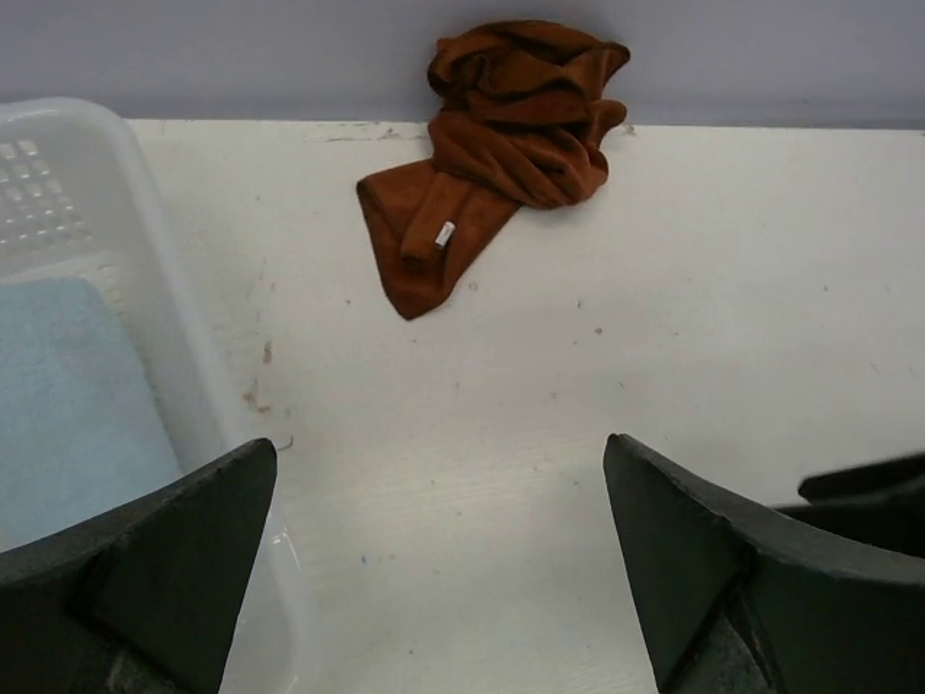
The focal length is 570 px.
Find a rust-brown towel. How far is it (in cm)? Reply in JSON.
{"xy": [518, 129], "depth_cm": 45.1}
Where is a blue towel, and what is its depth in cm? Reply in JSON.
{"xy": [84, 444], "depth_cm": 28.2}
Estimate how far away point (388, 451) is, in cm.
38.8
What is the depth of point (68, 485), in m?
0.273
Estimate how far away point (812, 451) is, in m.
0.466
